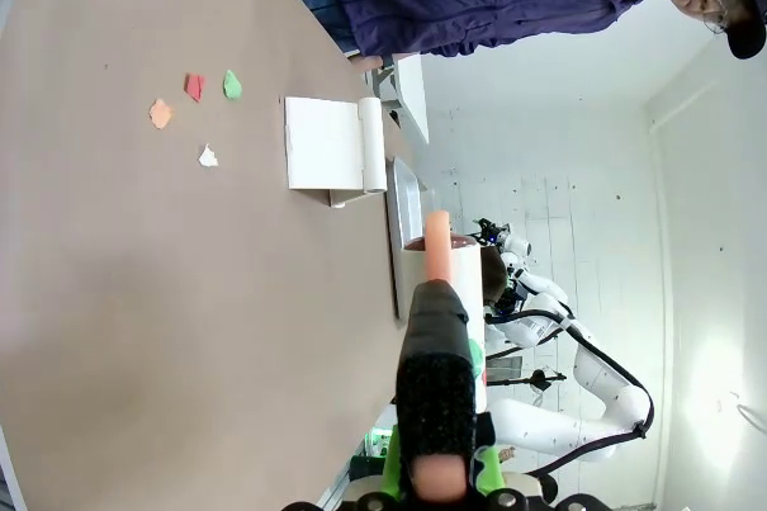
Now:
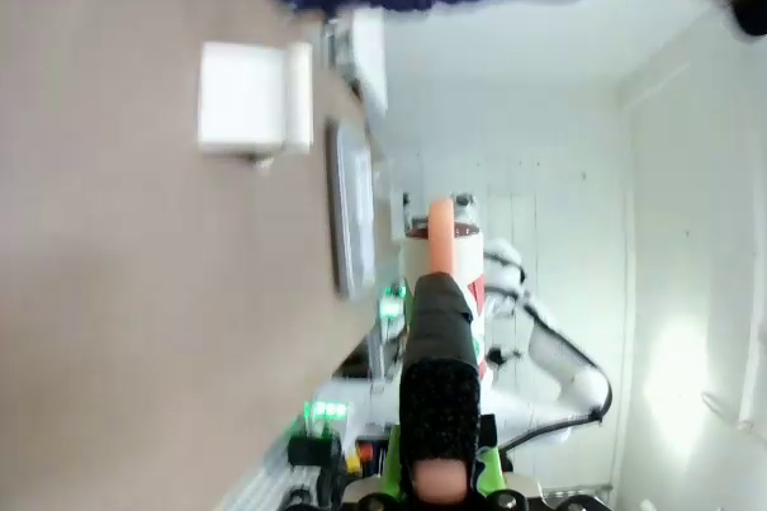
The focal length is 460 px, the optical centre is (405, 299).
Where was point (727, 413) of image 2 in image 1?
[765, 426]
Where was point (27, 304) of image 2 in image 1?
[172, 328]
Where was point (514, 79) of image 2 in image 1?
[545, 103]
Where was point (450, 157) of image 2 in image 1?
[487, 183]
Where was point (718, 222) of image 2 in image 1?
[750, 236]
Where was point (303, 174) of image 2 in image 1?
[366, 210]
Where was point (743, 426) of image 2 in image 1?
out of view
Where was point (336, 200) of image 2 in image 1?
[393, 233]
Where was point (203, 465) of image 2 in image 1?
[299, 470]
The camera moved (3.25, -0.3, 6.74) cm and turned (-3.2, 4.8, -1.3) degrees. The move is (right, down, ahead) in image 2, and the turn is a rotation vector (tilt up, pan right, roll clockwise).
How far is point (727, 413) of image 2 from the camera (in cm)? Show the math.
Same point in image 1: (765, 426)
Lens distortion: too large to triangulate
Depth ≈ 214.2 cm
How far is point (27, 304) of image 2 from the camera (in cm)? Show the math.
Same point in image 1: (172, 328)
Lens distortion: too large to triangulate
Depth ≈ 18.7 cm
